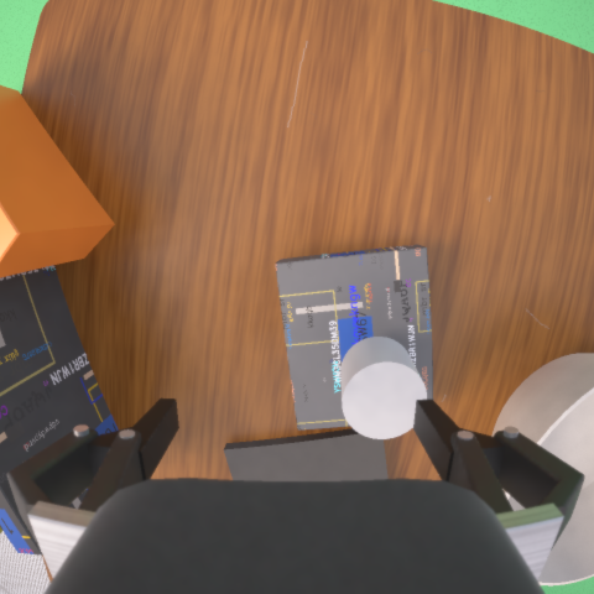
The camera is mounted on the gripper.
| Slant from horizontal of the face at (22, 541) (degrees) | 0 |
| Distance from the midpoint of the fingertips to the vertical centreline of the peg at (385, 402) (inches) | 1.4 |
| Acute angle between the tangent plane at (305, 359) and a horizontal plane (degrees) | 0 |
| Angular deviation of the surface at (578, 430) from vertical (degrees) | 90 |
